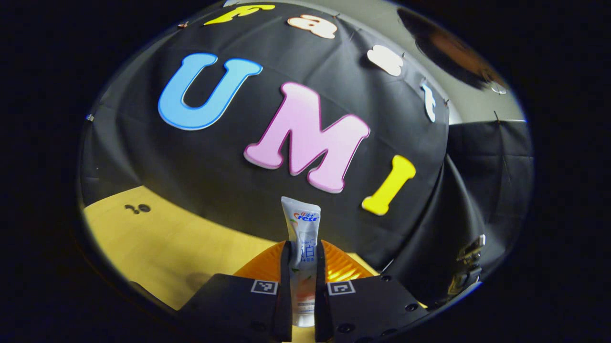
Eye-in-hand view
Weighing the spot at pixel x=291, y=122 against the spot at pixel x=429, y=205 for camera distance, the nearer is the spot at pixel x=291, y=122.
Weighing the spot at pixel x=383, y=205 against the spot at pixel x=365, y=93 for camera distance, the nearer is the spot at pixel x=365, y=93.
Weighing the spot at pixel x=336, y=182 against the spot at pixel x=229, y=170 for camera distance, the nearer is the spot at pixel x=229, y=170.
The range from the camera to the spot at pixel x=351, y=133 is 49.6 cm.
